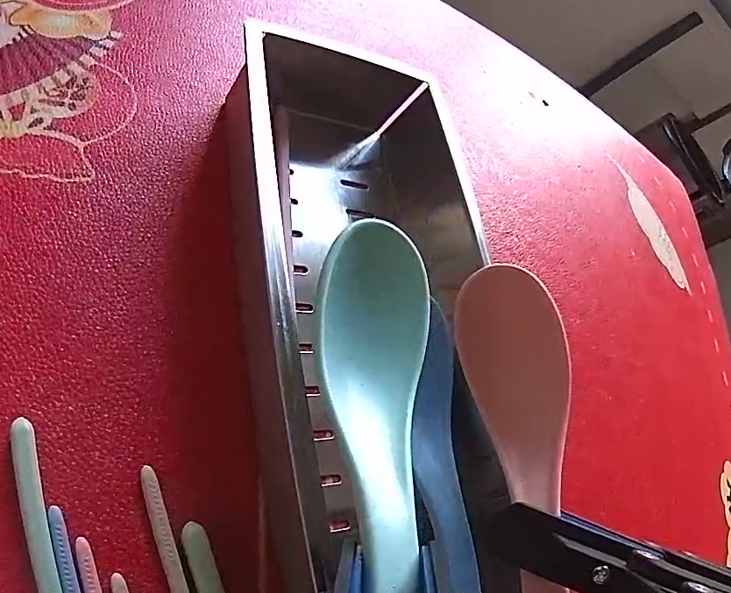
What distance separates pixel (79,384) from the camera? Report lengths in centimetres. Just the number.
14.7

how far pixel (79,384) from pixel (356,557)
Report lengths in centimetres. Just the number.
10.1

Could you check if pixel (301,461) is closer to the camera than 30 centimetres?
Yes.

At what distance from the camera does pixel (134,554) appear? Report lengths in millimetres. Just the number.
133

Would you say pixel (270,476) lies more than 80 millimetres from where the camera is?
Yes.

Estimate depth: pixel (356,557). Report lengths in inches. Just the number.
4.1

